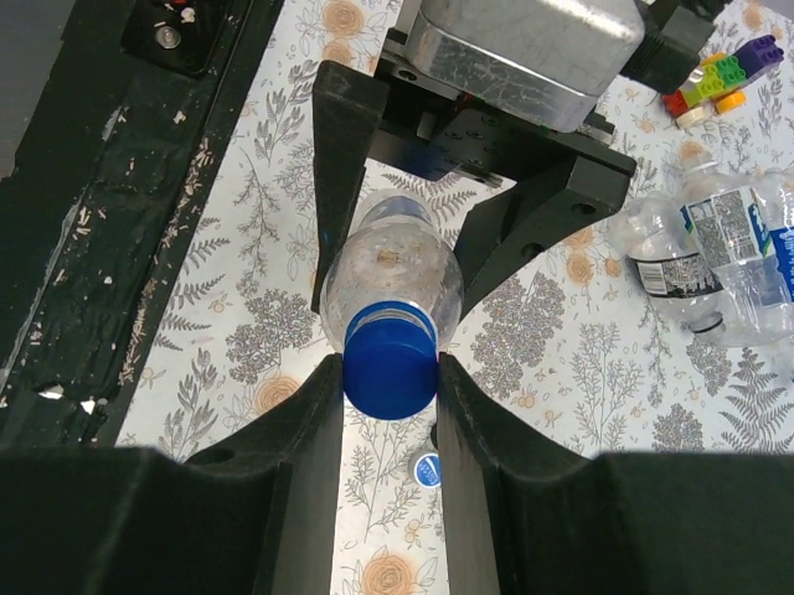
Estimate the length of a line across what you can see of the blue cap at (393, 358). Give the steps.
Real size ≈ 3.1 cm
Edges: (377, 418), (404, 320)
Size in the image = √((404 − 377)² + (418 − 320)²) = 102 px
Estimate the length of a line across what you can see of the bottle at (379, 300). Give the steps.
Real size ≈ 5.4 cm
Edges: (324, 283), (456, 325)
Size in the image = √((456 − 324)² + (325 − 283)²) = 139 px
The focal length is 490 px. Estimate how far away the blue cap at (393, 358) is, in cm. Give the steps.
Distance = focal length × real size ÷ size in the image = 490 × 3.1 ÷ 102 = 14.9 cm
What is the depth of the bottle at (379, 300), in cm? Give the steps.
Distance = focal length × real size ÷ size in the image = 490 × 5.4 ÷ 139 = 19.0 cm
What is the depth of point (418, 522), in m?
0.409
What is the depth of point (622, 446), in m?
0.466
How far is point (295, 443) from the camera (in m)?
0.081
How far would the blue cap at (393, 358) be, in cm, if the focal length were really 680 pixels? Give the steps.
Distance = focal length × real size ÷ size in the image = 680 × 3.1 ÷ 102 = 20.7 cm
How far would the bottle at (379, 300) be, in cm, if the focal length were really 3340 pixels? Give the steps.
Distance = focal length × real size ÷ size in the image = 3340 × 5.4 ÷ 139 = 129.8 cm
